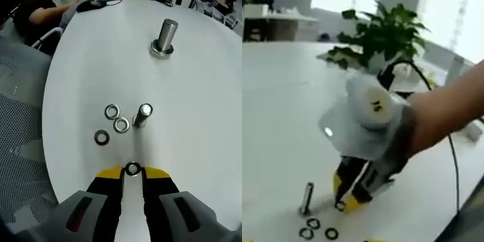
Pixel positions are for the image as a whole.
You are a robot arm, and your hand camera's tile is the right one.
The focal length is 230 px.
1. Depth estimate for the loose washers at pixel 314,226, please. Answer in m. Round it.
0.28 m or so.
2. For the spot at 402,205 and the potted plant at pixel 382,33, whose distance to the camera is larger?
The potted plant at pixel 382,33.
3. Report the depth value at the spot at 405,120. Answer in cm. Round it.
The camera is 23 cm from the spot at 405,120.
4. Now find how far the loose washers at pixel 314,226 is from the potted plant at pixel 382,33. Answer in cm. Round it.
About 87 cm, straight-line.
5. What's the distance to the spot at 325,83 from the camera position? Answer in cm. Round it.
Looks like 75 cm.
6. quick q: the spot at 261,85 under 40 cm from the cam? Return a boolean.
false
